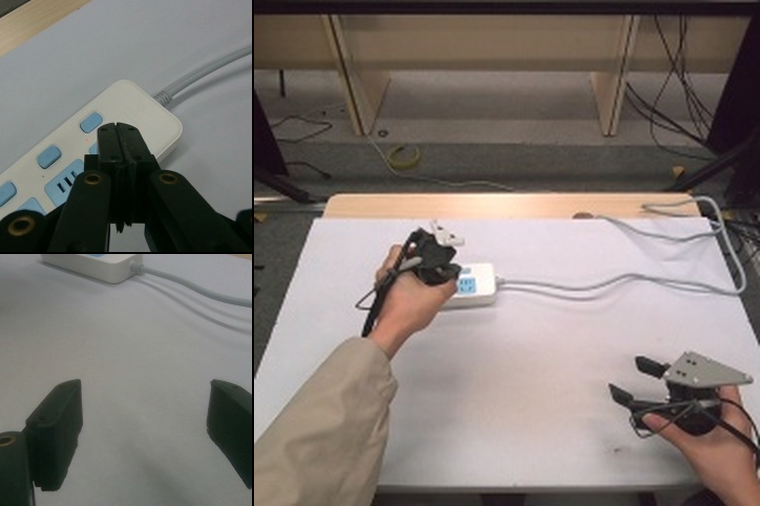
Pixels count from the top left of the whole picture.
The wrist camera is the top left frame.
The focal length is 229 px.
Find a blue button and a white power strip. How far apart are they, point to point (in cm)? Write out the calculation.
Blue button: at (91, 121), depth: about 18.4 cm
White power strip: at (138, 108), depth: about 18.4 cm
Gap across the image: about 3.9 cm
Depth gap = 18.4 - 18.4 = 0.0 cm
Total distance = sqrt(gap across the image^2 + depth gap^2) = sqrt(3.9^2 + 0.0^2) = 3.9 cm
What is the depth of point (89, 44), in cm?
26.5
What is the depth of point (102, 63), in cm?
24.9
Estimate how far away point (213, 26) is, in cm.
25.1
